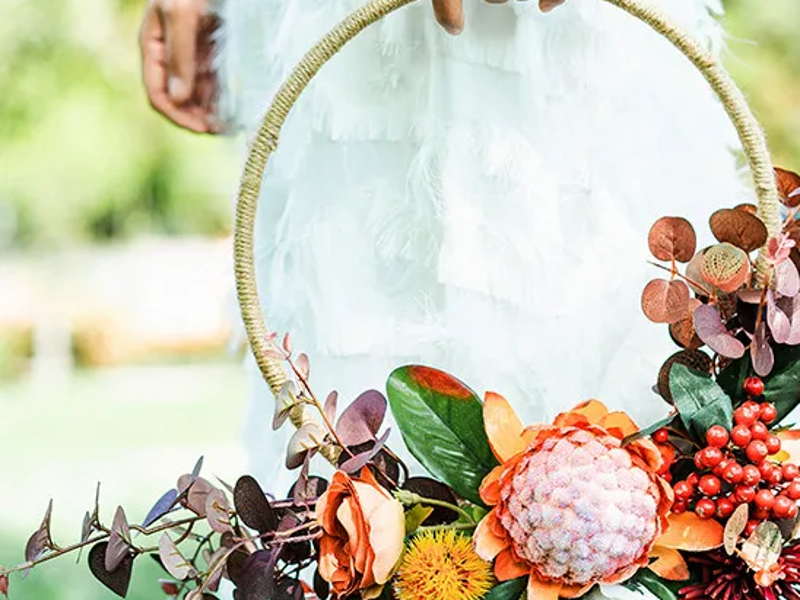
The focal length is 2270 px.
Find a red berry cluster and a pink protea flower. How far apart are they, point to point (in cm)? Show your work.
Red berry cluster: pixel (739, 467), depth ≈ 124.9 cm
Pink protea flower: pixel (580, 504), depth ≈ 122.1 cm
Difference across the image ≈ 9.0 cm
Depth difference = 124.9 - 122.1 = 2.8 cm
Total distance = √(difference across the image² + depth difference²) = √(9.0² + 2.8²) = 9.4 cm
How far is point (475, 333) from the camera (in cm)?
132.1
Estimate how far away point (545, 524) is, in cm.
122.6
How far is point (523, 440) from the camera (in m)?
1.269
